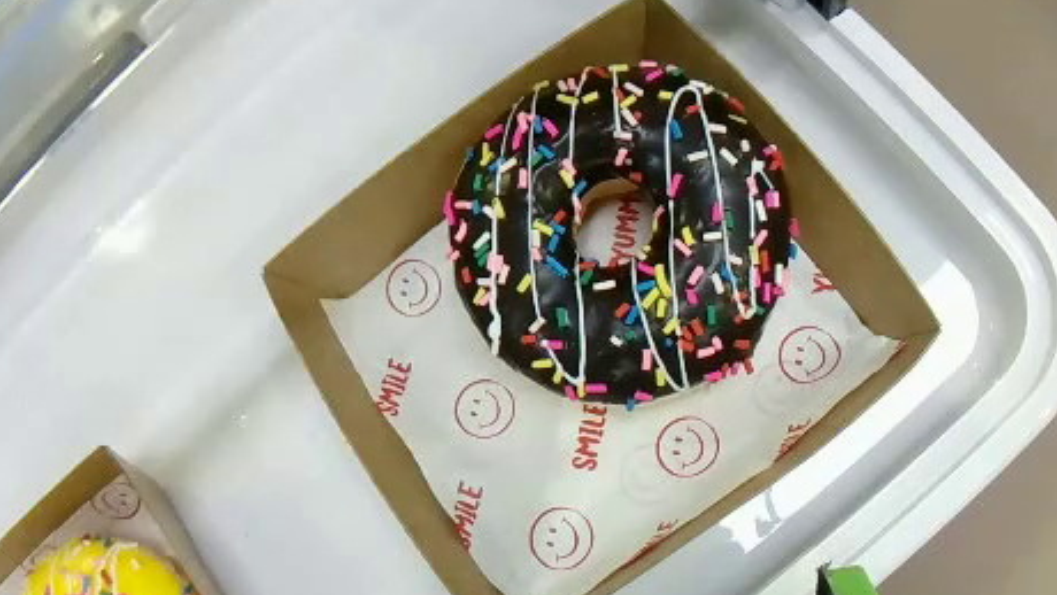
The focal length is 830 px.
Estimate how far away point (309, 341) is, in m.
0.232
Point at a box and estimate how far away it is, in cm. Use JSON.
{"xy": [394, 207], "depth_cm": 23.9}
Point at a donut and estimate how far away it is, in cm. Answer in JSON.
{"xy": [649, 325], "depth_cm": 20.5}
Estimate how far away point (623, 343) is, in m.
0.207
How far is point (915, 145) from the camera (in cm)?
21.9
